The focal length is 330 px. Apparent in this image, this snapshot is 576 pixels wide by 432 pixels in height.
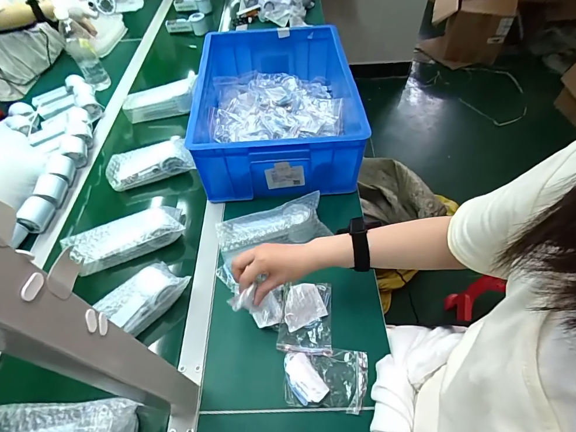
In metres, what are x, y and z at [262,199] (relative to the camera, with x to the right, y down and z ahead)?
(-0.056, -0.037, 0.723)

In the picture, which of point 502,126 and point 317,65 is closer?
point 317,65

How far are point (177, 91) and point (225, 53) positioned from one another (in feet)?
0.58

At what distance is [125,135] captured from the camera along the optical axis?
112.6cm

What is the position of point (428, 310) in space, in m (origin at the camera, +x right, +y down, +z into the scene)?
(0.556, 0.376, 1.291)

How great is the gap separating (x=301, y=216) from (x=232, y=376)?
29.2 centimetres

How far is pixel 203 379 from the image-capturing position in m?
0.51

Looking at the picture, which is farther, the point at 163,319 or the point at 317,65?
the point at 317,65

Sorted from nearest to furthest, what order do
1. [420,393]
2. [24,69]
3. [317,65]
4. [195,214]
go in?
[420,393] < [195,214] < [317,65] < [24,69]

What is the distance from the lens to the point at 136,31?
1.23m

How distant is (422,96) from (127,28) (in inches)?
65.62

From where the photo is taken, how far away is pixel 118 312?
519 mm

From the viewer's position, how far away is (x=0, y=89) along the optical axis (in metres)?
1.01

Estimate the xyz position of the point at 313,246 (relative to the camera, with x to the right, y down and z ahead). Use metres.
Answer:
(0.037, 0.044, 0.472)

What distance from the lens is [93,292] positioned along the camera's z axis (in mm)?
669

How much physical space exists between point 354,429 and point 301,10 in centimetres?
124.3

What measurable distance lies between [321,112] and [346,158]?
0.672 ft

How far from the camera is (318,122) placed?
0.75m

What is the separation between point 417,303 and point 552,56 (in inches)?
66.83

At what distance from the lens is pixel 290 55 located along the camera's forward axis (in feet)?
2.88

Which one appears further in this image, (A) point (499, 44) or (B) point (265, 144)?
(A) point (499, 44)

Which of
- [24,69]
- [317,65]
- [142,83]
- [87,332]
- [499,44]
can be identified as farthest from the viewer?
[499,44]

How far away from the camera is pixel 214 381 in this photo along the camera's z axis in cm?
50.7
